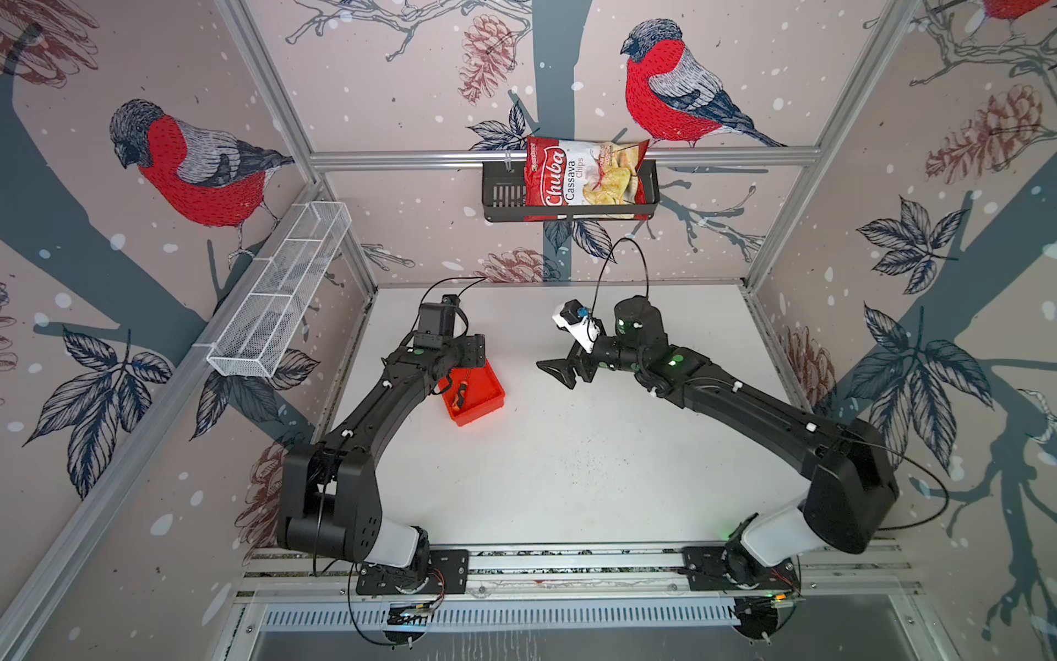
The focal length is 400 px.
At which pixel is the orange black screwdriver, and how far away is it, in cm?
(458, 403), 95.4 cm
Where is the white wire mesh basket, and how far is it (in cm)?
(288, 280), 81.5 cm
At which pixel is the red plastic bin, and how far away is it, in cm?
(481, 399), 94.5 cm
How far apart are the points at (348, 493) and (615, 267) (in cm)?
98.2
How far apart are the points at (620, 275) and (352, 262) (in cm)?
80.8
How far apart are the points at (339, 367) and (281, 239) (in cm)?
41.2
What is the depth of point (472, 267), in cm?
123.3
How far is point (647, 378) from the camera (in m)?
0.602
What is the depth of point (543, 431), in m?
0.938
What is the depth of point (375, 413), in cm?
51.3
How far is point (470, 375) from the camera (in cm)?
103.9
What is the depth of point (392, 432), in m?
0.528
